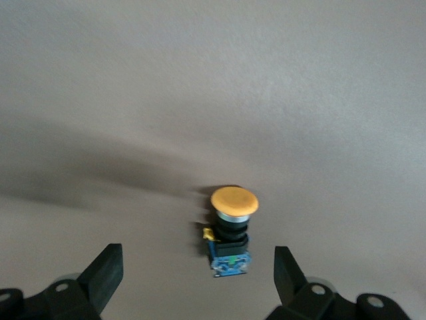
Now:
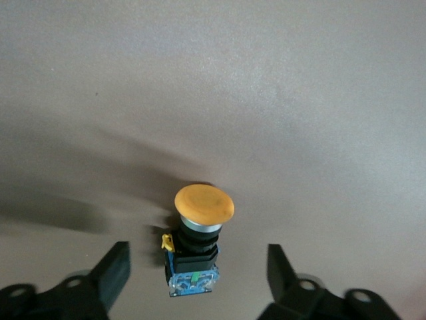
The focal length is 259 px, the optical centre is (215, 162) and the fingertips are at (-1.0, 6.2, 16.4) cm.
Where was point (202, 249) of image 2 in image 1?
[235, 236]
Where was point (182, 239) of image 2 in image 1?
[219, 230]
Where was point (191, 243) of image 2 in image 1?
[226, 232]
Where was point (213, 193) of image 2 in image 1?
[240, 192]
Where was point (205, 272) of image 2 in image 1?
[239, 256]
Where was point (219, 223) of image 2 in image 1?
[247, 215]
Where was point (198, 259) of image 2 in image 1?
[233, 245]
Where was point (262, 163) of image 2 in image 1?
[279, 166]
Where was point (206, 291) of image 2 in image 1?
[242, 272]
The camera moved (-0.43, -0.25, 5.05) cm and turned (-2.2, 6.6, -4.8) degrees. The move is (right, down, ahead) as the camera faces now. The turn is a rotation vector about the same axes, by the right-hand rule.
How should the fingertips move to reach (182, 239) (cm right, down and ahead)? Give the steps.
Same point in image 1: (219, 230)
Lens distortion: small
Corrected for the turn = (219, 230) rotated by (2.2, -6.6, 4.8) degrees = (184, 219)
Parallax in y = 219 - 239 = -20 px
Pixels from centre = 219 - 162 = 57 px
Depth = (focal length * move down - pixels from centre * move ahead) / parallax = (259 * (-0.25) - 57 * 5.05) / (-20) = (-64.75 - 287.85) / (-20) = -352.6 / (-20) = 17.6 cm
Right of the camera = (x - centre x) * depth / focal length = (182 - 215) * 17.6 / 259 = -2.2 cm
Down from the camera = (y - centre y) * depth / focal length = (239 - 162) * 17.6 / 259 = 5.2 cm
Offset = (right, down, depth) - fingertips = (-2.2, 5.2, 17.6) - (-1.0, 6.2, 16.4) = (-1.2, -1.0, 1.2) cm
Would closing now pinch that exact spot? maybe
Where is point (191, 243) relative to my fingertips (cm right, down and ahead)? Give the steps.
Same point in image 1: (226, 232)
Lens distortion: small
Corrected for the turn = (226, 232) rotated by (2.2, -6.6, 4.8) degrees = (191, 221)
Parallax in y = 221 - 243 = -22 px
Pixels from centre = 221 - 162 = 59 px
Depth = (focal length * move down - pixels from centre * move ahead) / parallax = (259 * (-0.25) - 59 * 5.05) / (-22) = (-64.75 - 297.95) / (-22) = -362.7 / (-22) = 16.5 cm
Right of the camera = (x - centre x) * depth / focal length = (191 - 215) * 16.5 / 259 = -1.5 cm
Down from the camera = (y - centre y) * depth / focal length = (243 - 162) * 16.5 / 259 = 5.2 cm
Offset = (right, down, depth) - fingertips = (-1.5, 5.2, 16.5) - (-1.0, 6.2, 16.4) = (-0.5, -1.0, 0.1) cm
Would closing now pinch that exact spot? maybe
